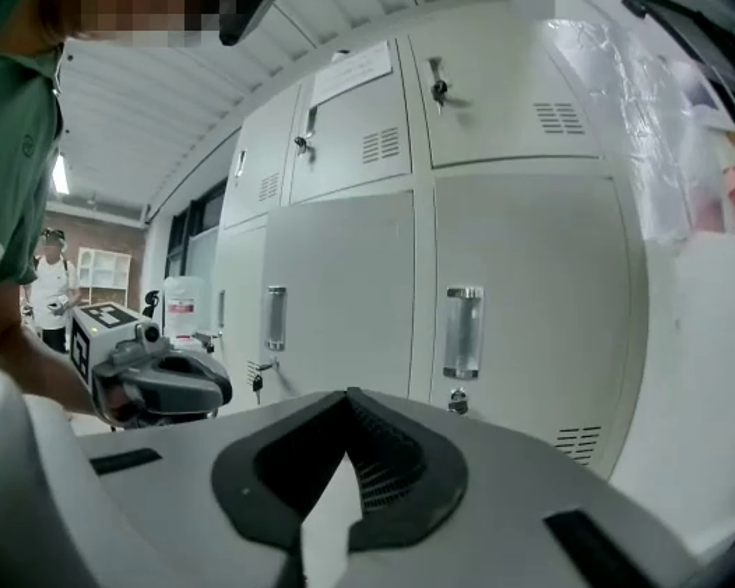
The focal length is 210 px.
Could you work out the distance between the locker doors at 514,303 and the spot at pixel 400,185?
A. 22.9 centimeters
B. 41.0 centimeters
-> A
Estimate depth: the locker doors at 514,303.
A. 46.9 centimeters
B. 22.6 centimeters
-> B
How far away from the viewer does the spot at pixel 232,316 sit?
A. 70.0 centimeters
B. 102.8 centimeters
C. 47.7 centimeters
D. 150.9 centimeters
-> C
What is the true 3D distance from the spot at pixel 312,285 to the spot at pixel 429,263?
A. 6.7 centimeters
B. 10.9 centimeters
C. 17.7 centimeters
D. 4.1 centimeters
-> C
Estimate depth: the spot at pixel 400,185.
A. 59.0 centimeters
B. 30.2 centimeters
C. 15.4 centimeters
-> B
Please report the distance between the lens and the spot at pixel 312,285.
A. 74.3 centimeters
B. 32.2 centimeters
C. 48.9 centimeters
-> B
